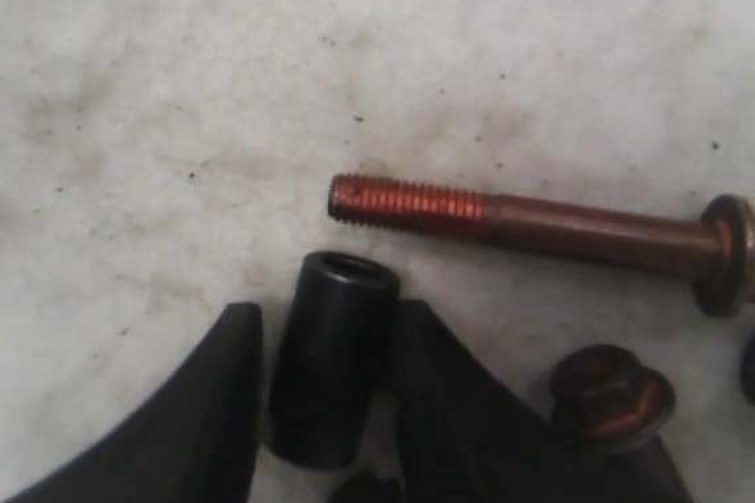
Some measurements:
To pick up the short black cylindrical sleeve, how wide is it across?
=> 18 mm
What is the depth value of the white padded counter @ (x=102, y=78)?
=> 124 mm
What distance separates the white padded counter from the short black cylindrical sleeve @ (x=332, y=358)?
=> 67 mm
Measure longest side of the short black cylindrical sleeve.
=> 36 mm
